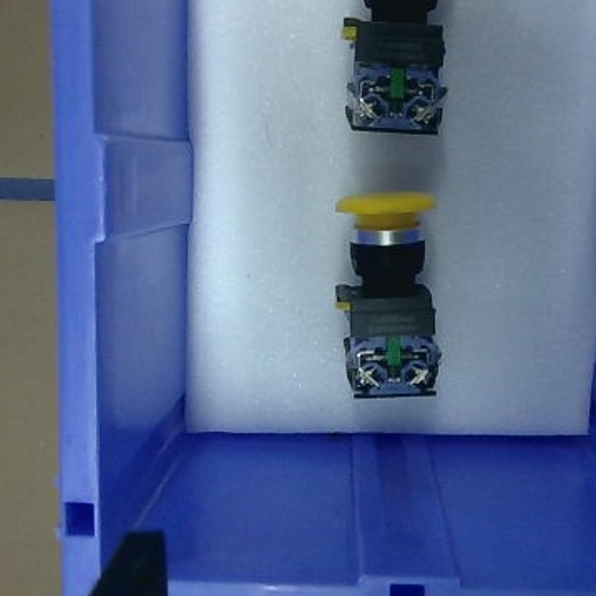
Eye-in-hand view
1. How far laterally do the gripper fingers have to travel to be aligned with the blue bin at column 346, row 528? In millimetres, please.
14 mm left.
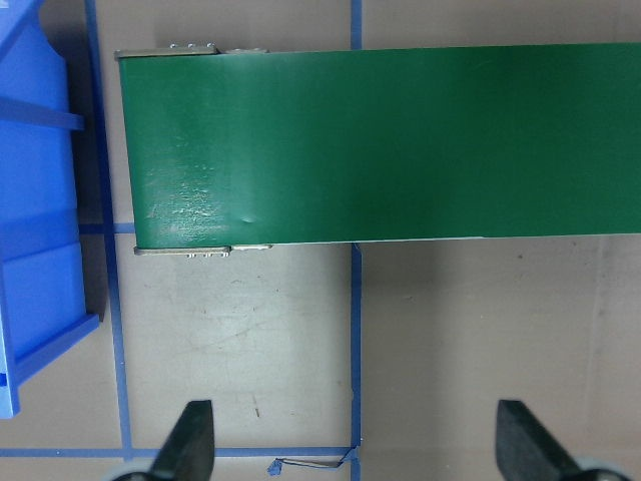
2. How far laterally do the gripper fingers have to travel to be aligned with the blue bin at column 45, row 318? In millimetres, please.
247 mm left.
